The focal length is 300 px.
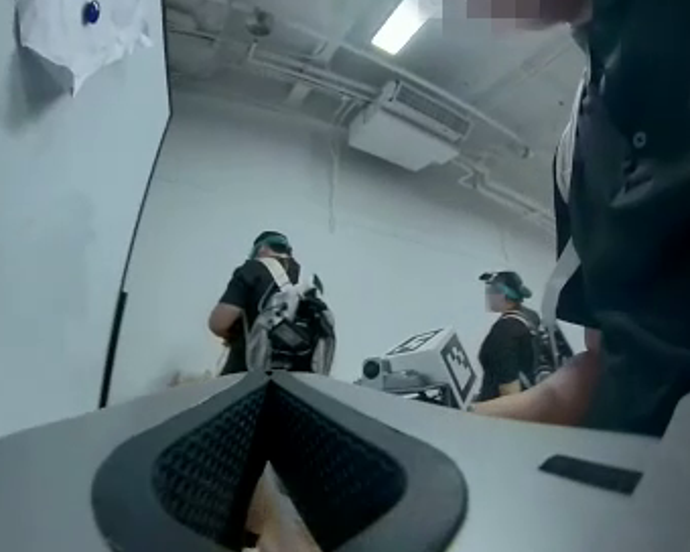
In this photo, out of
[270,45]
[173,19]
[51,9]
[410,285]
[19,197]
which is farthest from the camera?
[410,285]

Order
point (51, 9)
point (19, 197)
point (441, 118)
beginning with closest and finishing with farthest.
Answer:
point (51, 9)
point (19, 197)
point (441, 118)

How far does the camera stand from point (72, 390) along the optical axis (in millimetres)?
418

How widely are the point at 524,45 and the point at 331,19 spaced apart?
1.617 m

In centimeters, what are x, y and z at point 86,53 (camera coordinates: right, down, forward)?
(-28.2, -24.7, 20.6)

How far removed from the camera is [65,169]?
0.265m

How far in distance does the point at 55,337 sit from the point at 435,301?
128.94 inches

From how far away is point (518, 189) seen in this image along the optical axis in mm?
4092

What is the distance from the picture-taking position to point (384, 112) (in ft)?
7.733

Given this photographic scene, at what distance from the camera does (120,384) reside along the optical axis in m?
1.714

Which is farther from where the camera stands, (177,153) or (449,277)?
(449,277)

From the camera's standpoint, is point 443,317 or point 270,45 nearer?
point 270,45

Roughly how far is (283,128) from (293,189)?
0.617 metres

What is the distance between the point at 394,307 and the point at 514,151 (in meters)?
2.158

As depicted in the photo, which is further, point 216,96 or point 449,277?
point 449,277

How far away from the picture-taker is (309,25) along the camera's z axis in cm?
179.5

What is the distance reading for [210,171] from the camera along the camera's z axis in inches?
86.07

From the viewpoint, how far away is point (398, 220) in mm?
3188

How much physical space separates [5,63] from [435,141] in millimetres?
2953

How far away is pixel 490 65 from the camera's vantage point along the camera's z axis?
2286mm

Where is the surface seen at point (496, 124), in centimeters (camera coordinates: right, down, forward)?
(142.9, -129.0, 255.4)

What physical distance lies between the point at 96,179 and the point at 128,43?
223mm

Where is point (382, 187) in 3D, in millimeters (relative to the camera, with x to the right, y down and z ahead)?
(409, -896, 3137)
